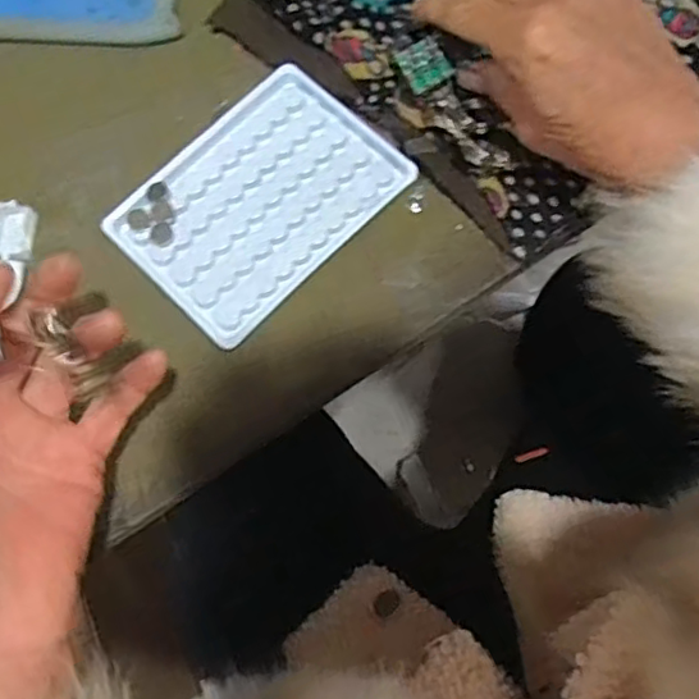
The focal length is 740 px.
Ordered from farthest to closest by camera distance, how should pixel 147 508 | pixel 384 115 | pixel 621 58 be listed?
pixel 384 115, pixel 147 508, pixel 621 58

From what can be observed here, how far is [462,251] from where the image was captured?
1.187 ft

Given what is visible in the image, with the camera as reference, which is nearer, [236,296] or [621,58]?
[621,58]

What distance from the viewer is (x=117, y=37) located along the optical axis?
0.397 m

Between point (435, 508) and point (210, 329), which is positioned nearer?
point (210, 329)

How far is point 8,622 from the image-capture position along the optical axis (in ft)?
0.794

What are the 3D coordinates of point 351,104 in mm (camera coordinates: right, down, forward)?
(1, -127, 380)

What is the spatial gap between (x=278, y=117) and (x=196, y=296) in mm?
106

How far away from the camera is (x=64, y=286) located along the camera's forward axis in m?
0.286

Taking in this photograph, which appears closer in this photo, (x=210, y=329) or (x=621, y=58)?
(x=621, y=58)

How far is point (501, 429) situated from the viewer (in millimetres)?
1019

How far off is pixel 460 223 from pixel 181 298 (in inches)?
5.57

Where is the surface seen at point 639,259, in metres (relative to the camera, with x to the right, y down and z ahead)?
(0.122, -0.038, 0.309)

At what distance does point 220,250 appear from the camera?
1.181 feet

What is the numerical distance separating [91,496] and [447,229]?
0.205 m

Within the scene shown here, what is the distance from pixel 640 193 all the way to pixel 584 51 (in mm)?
65

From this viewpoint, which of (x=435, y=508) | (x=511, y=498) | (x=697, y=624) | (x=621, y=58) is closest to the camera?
(x=697, y=624)

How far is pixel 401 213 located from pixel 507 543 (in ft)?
0.676

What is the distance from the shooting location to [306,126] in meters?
0.380

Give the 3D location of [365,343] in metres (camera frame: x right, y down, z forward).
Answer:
(0.008, -0.003, 0.350)

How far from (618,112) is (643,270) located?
6.6 centimetres

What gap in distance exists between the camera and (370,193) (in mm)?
366

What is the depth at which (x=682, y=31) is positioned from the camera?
38.8 centimetres
